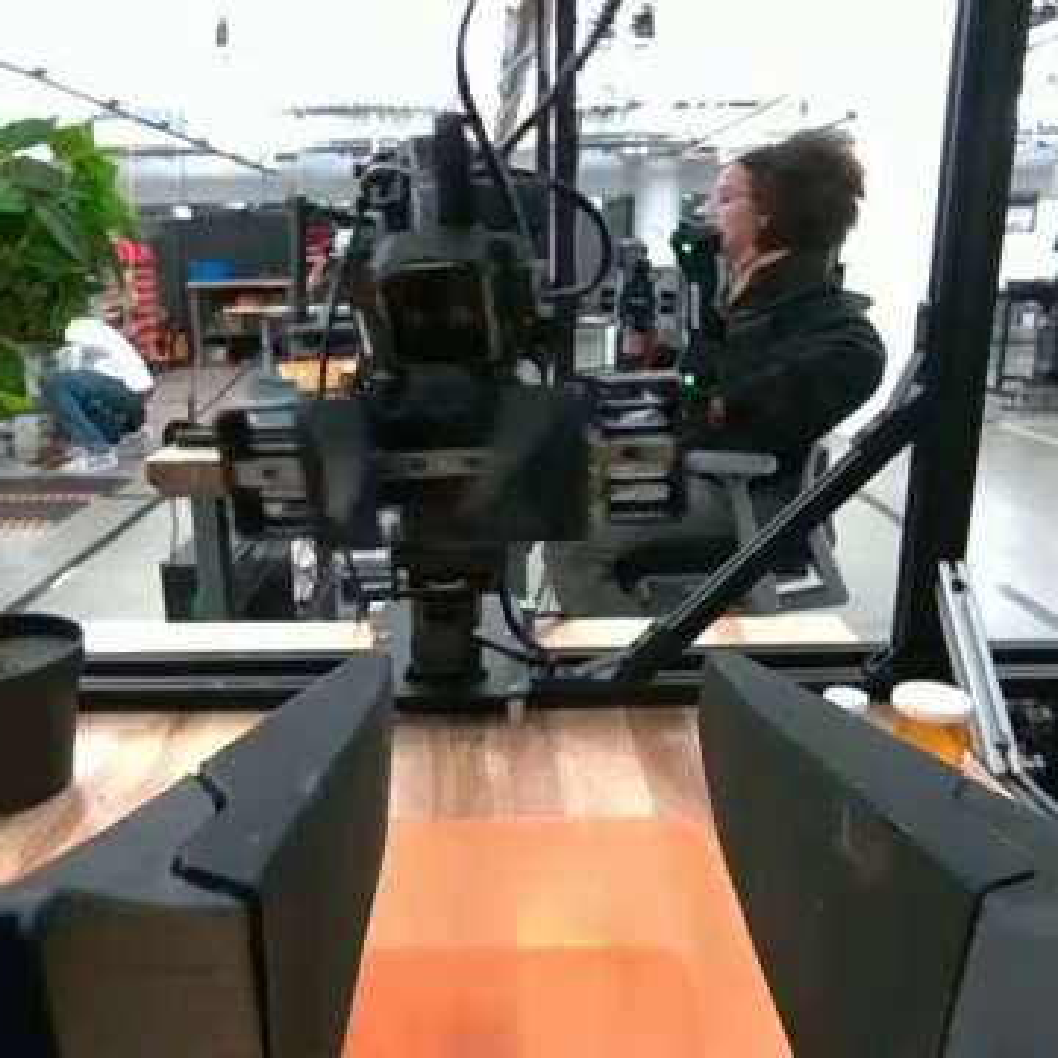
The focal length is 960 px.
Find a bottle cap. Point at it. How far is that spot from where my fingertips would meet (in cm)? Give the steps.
Where the fingertips would meet: at (564, 703), depth ≈ 11.0 cm
Bottle cap: at (930, 703), depth ≈ 58.8 cm
Ahead = object depth - fingertip depth = 58.8 - 11.0 = 47.8 cm
Right of the fingertips ≈ 27.2 cm
Down from the fingertips ≈ 8.5 cm
Distance = √(ahead² + right² + down²) = √(47.8² + 27.2² + 8.5²) = 55.7 cm
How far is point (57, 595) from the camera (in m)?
3.380
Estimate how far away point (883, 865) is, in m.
0.068
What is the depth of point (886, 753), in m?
0.079
